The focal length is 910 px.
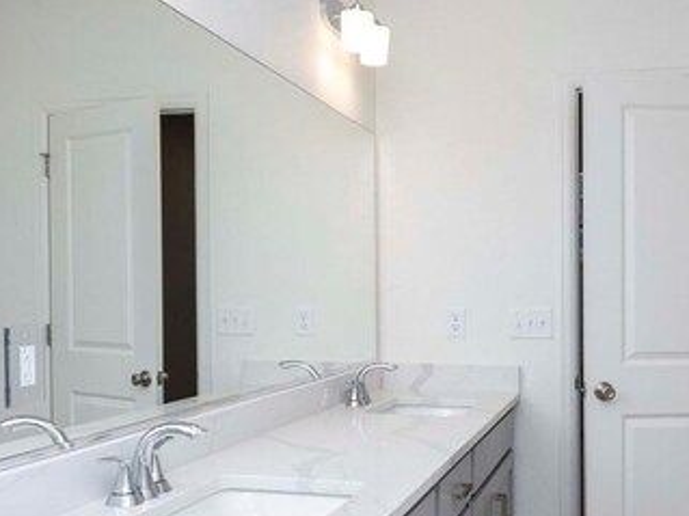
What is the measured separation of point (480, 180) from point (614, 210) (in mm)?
500

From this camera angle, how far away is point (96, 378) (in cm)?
171

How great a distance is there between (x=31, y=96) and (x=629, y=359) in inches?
85.0

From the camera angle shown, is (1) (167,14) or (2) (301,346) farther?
(2) (301,346)

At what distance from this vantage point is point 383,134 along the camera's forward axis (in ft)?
11.2

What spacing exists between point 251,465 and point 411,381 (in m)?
1.44

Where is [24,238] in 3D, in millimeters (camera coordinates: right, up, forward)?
(-529, 32, 1522)

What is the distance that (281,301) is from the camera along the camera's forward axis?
101 inches

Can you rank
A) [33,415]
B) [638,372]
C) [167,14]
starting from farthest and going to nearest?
[638,372] > [167,14] > [33,415]

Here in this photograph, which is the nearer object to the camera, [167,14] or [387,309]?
[167,14]

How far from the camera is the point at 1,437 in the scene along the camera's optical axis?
145 centimetres

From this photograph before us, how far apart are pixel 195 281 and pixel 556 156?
1617 mm

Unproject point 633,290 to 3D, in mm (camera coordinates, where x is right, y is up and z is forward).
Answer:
(964, -109, 3016)

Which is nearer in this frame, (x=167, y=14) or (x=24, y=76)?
(x=24, y=76)

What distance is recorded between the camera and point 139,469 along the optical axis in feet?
5.30

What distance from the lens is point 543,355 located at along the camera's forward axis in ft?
10.5

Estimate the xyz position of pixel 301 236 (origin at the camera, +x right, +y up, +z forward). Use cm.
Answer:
(-13, 6, 270)

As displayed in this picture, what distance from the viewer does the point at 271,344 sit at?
2482 mm

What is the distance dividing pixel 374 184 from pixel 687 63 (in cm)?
116

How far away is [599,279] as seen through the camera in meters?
3.03

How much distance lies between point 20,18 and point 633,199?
2.13m

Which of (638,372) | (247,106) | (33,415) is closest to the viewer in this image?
(33,415)

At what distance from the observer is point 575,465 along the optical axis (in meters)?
3.20
